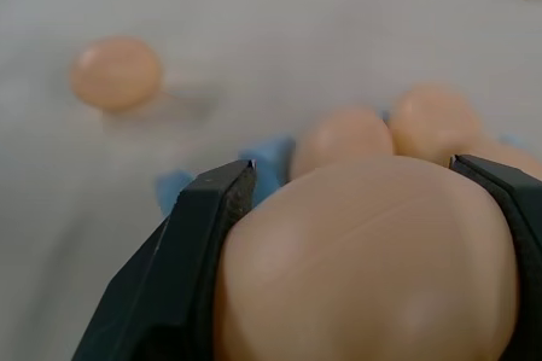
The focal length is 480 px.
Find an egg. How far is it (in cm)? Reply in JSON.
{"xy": [365, 300], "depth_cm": 6.0}
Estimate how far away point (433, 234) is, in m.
0.07
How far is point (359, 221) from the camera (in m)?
0.07
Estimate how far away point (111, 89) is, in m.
0.27
